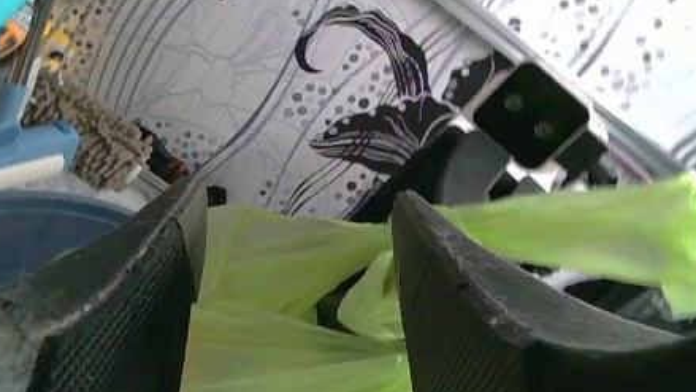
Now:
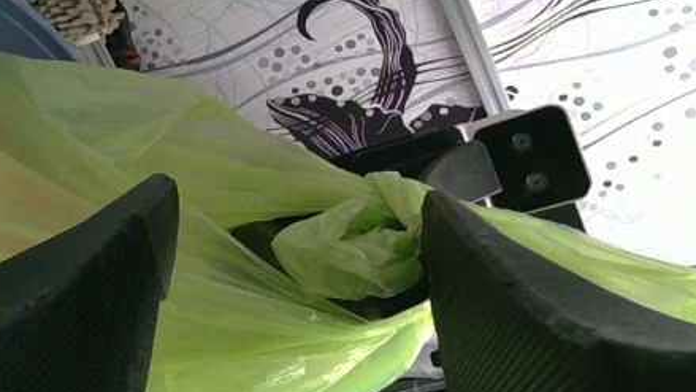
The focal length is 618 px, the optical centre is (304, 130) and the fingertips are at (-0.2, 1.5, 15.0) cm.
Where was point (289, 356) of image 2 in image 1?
out of view
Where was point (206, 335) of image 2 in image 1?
out of view
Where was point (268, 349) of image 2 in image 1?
out of view
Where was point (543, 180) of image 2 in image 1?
[547, 126]
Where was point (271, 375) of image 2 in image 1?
out of view
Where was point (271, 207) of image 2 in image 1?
[330, 278]
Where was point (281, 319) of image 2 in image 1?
[376, 372]
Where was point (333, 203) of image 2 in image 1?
[374, 255]
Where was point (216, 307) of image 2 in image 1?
[325, 385]
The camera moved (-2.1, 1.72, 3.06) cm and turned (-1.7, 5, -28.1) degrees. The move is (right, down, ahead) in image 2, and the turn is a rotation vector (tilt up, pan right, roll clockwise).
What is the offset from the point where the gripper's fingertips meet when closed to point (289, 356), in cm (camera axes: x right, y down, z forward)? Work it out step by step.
Same point in image 1: out of view, so can't triangulate
Depth ~ 15.3 cm
Right of the camera = (x - centre x) * depth / focal length = (289 - 304) * 15.3 / 618 = -0.4 cm
Down from the camera = (y - centre y) * depth / focal length = (356 - 130) * 15.3 / 618 = 5.6 cm
From the fingertips = (right, down, depth) - fingertips = (-0.4, 5.6, 15.3) - (-0.2, 1.5, 15.0) = (-0.2, 4.1, 0.3) cm
If I closed now, would that point be between the fingertips? no
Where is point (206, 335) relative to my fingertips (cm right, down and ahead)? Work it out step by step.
Same point in image 1: out of view, so can't triangulate
Depth ~ 15.2 cm
Right of the camera = (x - centre x) * depth / focal length = (206 - 304) * 15.2 / 618 = -2.4 cm
Down from the camera = (y - centre y) * depth / focal length = (335 - 130) * 15.2 / 618 = 5.0 cm
From the fingertips = (right, down, depth) - fingertips = (-2.4, 5.0, 15.2) - (-0.2, 1.5, 15.0) = (-2.2, 3.5, 0.2) cm
If I closed now, would that point be between the fingertips? no
